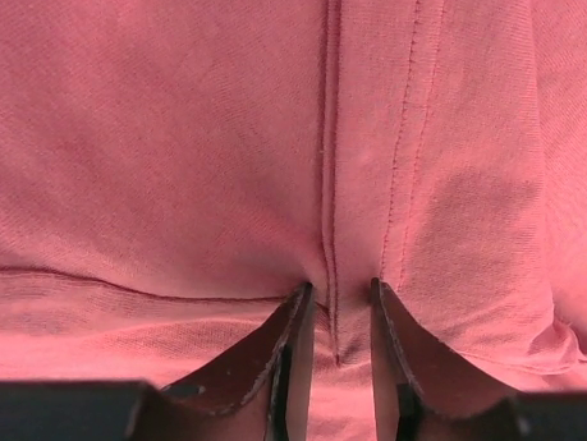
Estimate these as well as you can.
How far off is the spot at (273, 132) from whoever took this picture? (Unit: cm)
13
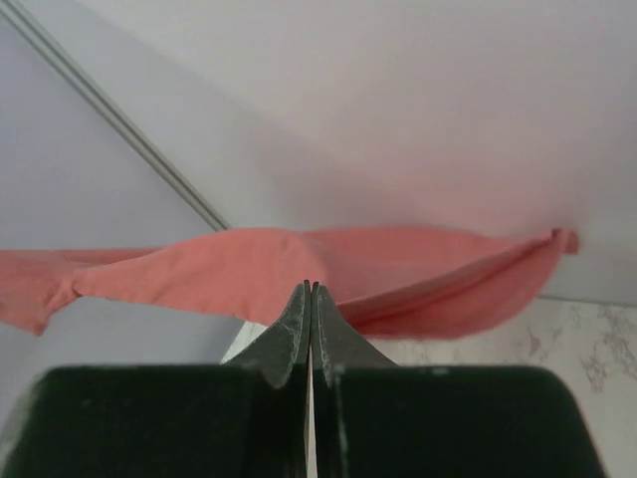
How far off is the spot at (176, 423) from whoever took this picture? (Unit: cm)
3
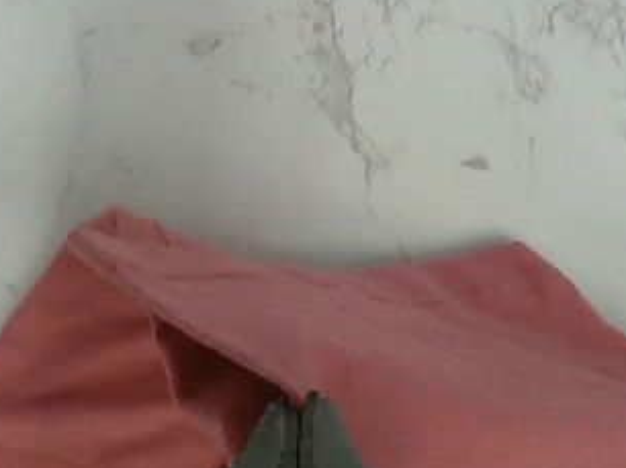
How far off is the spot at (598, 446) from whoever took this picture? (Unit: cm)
27
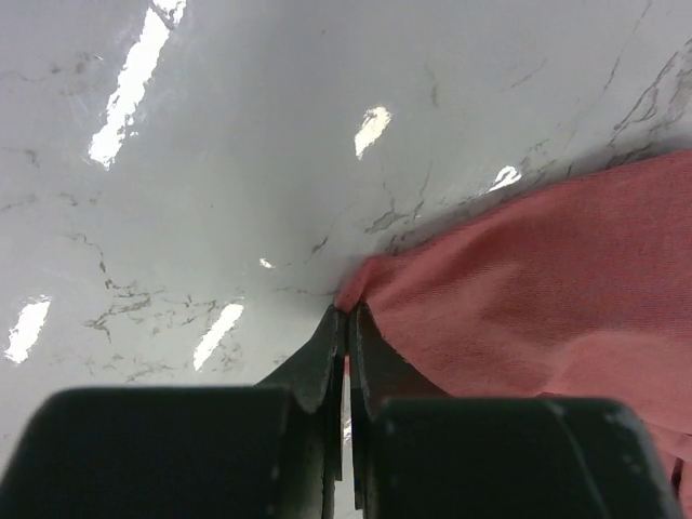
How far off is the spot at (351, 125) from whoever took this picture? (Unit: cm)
11
